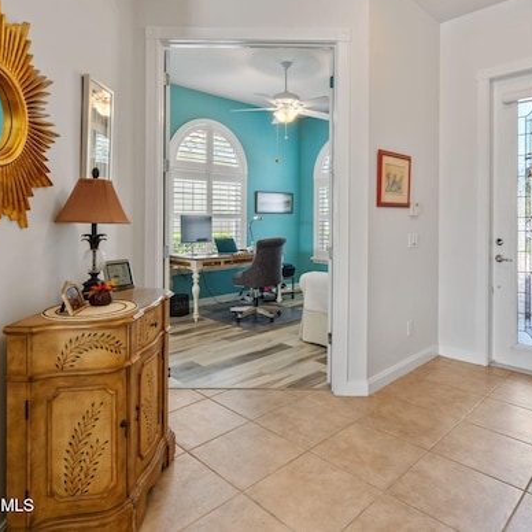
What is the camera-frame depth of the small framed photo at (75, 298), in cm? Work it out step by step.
Opposite edges: (68, 280), (68, 316)
Actual span across the view ≈ 14.8 cm
Apparent span = 316 - 280 = 36 px
Focal length ≈ 400 px
Distance = focal length * actual span / apparent span = 400 * 14.8 / 36 = 164.4 cm
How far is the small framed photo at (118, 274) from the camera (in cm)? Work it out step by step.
Opposite edges: (103, 274), (132, 274)
Actual span across the view ≈ 16.1 cm
Apparent span = 132 - 103 = 29 px
Distance = focal length * actual span / apparent span = 400 * 16.1 / 29 = 222.1 cm
